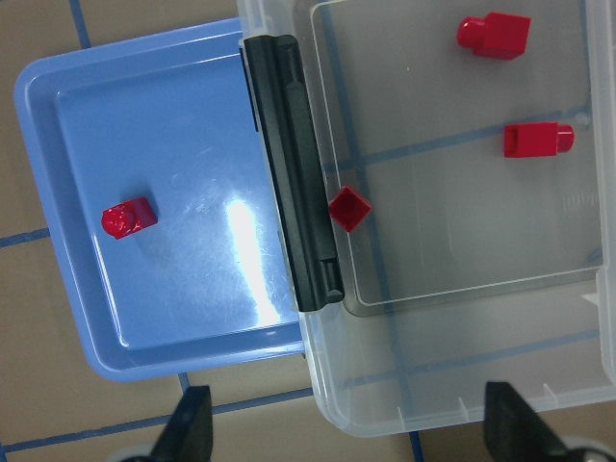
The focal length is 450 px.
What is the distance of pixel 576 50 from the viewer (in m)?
0.426

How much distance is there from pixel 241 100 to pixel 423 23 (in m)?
0.191

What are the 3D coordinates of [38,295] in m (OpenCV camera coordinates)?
(-0.298, 0.069, 0.486)

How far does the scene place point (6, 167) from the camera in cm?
46.5

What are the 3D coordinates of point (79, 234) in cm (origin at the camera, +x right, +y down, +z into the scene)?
(-23.9, 0.2, 46.1)

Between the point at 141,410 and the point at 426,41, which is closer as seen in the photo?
the point at 426,41

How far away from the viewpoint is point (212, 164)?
458 millimetres

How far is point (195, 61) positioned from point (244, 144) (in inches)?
3.67

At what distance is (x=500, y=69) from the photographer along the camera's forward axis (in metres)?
0.433

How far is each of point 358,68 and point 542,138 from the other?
18.4cm

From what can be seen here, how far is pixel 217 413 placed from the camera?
50.2cm

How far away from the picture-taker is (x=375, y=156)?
0.451 meters

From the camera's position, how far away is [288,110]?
278 millimetres

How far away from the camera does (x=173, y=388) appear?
49.8 cm

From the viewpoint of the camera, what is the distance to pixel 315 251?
11.44 inches

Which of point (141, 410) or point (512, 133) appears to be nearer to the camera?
point (512, 133)

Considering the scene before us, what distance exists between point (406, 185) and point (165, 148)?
25.0cm

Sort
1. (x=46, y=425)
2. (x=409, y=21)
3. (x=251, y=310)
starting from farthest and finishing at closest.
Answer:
(x=46, y=425) > (x=251, y=310) > (x=409, y=21)

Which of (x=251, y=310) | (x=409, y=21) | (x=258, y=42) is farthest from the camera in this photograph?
(x=251, y=310)

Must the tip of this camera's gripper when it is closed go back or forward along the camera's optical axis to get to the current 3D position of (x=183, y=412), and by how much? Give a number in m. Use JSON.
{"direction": "back", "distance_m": 0.034}

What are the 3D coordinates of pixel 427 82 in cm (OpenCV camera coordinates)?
(11.5, -14.8, 43.8)

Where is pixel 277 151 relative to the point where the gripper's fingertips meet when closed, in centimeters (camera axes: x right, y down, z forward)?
(-3.3, -10.8, 11.9)

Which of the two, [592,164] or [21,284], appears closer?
[592,164]

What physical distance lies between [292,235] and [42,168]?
0.979 ft

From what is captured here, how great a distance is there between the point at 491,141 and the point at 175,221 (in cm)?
33.2

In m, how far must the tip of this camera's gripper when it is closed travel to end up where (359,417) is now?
0.181

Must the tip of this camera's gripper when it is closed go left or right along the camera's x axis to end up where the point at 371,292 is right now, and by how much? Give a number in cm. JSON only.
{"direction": "right", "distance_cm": 5.1}
